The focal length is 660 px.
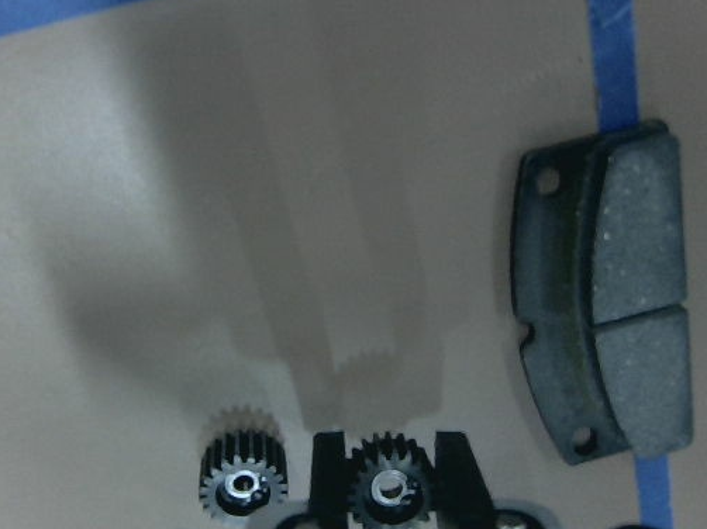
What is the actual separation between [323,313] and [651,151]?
3.49 inches

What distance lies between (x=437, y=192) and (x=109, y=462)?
4.43 inches

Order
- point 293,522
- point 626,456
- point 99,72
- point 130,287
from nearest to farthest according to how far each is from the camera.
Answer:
point 293,522 → point 99,72 → point 130,287 → point 626,456

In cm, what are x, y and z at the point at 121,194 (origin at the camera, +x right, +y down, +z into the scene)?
(-5.3, -1.6, 14.9)

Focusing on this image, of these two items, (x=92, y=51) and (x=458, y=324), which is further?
(x=458, y=324)

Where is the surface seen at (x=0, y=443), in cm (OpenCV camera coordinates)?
(-9.1, 4.6, 17.1)

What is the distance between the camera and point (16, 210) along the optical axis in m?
0.146

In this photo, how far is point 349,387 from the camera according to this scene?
0.180 meters

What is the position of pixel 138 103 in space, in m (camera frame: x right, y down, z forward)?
(-0.046, -0.035, 0.140)

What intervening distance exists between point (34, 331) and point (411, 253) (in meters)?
0.094

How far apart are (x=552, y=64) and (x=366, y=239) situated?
0.196 feet

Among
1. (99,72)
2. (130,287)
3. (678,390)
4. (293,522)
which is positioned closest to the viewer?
(293,522)

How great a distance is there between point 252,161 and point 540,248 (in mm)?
75

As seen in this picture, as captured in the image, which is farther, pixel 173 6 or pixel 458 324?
pixel 458 324

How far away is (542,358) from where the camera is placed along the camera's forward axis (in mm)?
180

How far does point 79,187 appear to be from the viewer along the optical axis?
0.480 feet

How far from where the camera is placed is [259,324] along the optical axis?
16.8cm

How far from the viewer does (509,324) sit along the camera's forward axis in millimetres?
179

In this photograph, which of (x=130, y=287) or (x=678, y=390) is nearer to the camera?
(x=130, y=287)

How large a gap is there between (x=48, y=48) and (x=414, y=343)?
0.112m

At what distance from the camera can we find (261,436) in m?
0.179

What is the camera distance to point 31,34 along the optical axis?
0.132 meters

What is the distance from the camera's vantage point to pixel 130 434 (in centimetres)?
17.5
